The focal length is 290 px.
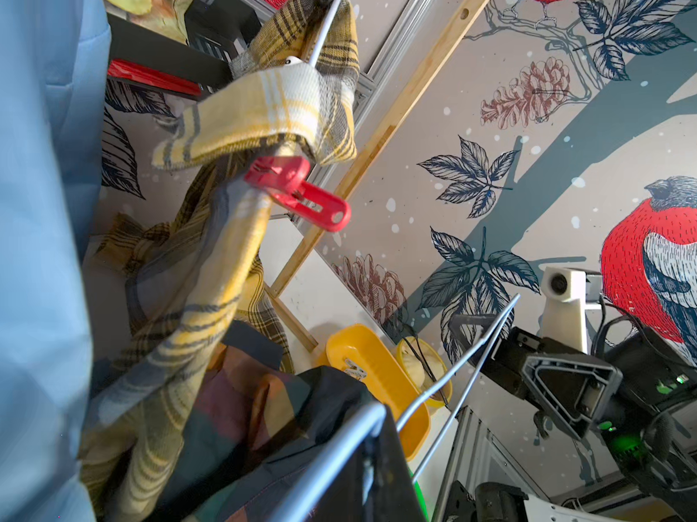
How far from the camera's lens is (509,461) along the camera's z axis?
73.8cm

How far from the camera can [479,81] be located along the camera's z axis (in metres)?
0.632

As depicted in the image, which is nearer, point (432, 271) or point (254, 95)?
point (254, 95)

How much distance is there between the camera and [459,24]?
13.54 inches

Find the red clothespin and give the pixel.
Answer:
(301, 190)

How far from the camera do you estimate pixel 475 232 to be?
0.698m

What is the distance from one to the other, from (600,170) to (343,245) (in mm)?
631

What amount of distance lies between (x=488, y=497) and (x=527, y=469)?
1.316 ft

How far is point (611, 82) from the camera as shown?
52.1 centimetres

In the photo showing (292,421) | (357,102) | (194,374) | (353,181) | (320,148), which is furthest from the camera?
(357,102)

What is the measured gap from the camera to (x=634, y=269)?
558mm

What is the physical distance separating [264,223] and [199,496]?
29.2cm

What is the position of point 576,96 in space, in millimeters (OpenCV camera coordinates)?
(448, -303, 551)

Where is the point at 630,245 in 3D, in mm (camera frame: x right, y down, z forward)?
(556, -30, 554)

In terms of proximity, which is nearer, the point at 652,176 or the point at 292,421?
the point at 292,421

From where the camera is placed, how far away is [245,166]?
0.135 meters

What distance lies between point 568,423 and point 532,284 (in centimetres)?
49.2

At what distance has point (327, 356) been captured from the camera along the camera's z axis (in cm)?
55.2
